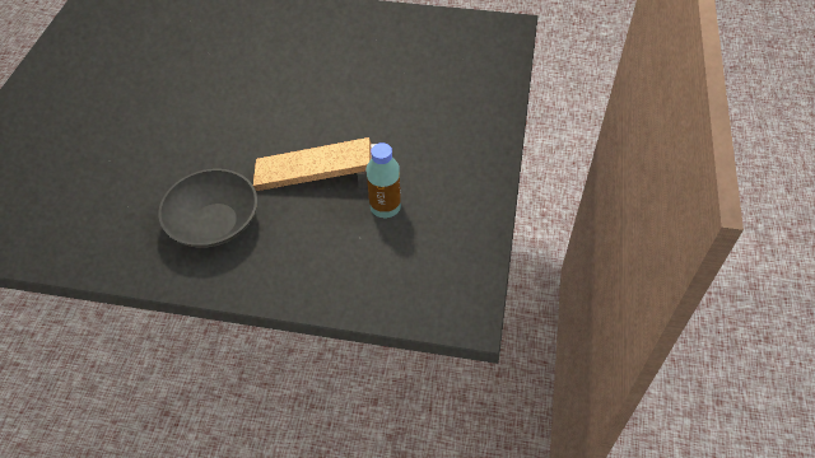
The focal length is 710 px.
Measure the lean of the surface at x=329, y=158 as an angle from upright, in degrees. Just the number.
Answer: 78
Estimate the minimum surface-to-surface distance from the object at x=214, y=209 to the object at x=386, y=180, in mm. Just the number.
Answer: 170
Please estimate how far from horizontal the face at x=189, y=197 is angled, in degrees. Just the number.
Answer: 42
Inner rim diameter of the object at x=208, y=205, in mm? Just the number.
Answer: 141
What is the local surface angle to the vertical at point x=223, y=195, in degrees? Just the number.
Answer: 54
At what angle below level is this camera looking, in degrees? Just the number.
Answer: 53
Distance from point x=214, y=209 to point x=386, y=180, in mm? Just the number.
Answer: 291
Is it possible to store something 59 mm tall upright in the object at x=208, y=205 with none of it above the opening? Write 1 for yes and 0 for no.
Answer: 0
